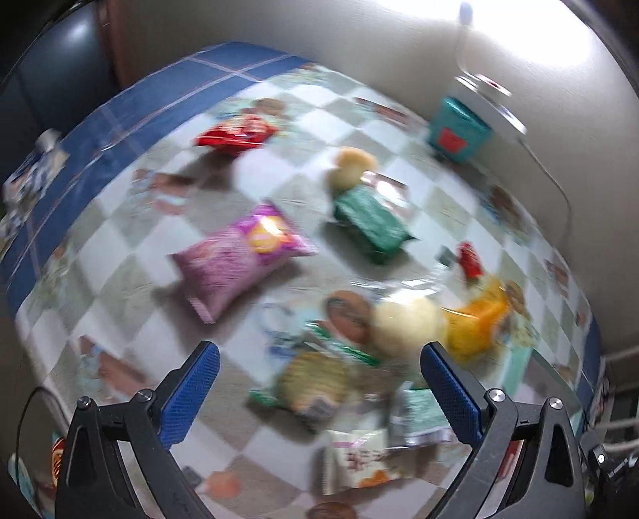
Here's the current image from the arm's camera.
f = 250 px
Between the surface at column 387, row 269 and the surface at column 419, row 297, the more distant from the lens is the surface at column 387, row 269.
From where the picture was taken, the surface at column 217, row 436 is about 155 millimeters away.
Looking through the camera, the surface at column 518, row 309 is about 248 millimeters away.
